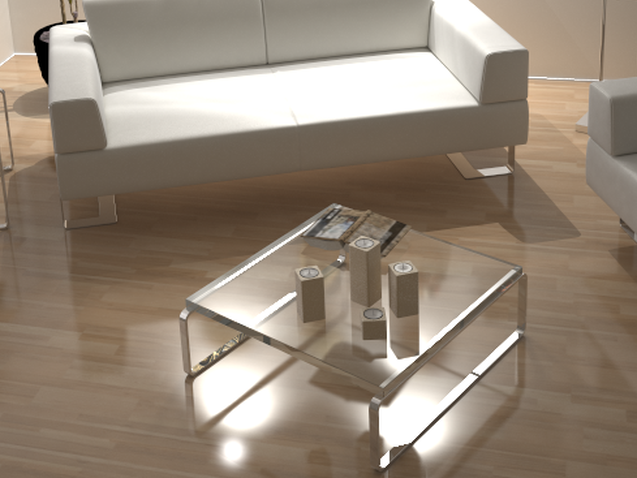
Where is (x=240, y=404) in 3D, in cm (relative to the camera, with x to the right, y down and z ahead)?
(-23, 46, 341)

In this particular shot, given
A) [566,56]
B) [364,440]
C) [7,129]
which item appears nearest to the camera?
[364,440]

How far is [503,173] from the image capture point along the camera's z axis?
15.2 feet

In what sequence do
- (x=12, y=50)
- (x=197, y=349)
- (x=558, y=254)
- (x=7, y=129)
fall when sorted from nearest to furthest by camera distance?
(x=197, y=349)
(x=558, y=254)
(x=7, y=129)
(x=12, y=50)

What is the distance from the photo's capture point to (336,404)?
3407 millimetres

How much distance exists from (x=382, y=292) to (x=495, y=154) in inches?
60.8

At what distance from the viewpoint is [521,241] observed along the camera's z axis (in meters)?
4.17

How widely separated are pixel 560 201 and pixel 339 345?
5.07ft

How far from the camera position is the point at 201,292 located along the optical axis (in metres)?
3.46

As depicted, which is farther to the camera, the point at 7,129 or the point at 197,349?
the point at 7,129

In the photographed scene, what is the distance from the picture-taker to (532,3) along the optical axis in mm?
5313

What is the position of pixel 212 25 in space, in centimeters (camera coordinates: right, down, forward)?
(-43, -86, 457)

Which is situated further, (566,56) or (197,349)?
(566,56)

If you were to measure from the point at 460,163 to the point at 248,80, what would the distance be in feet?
3.04

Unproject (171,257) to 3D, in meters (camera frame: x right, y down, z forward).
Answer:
(-0.53, 0.06, 4.13)

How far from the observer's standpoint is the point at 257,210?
4422 millimetres

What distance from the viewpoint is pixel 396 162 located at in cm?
475

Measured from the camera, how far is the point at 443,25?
4608 mm

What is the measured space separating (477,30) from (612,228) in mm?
882

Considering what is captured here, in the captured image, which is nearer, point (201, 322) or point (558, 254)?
point (201, 322)

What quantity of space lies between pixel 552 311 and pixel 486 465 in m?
0.77

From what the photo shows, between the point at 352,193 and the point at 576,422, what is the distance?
1.48 m

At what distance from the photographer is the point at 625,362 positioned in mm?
3554
